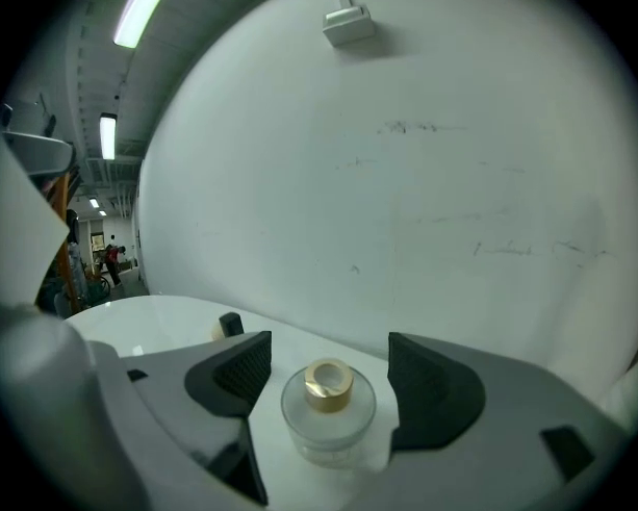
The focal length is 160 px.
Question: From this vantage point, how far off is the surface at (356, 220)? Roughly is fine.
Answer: Around 20 cm.

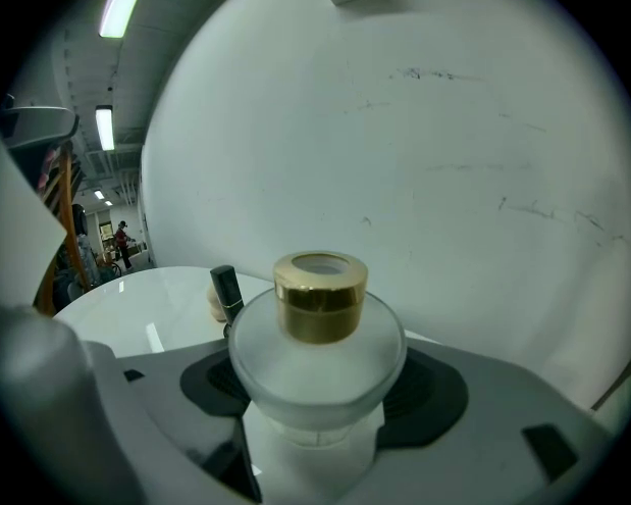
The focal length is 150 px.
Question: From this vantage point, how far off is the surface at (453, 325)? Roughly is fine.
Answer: Around 15 cm.

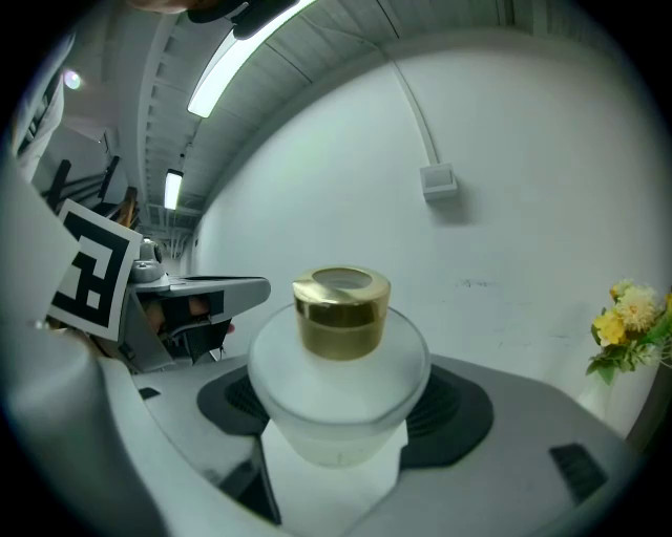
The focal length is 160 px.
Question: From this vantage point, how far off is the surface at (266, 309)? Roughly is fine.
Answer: Around 78 cm.

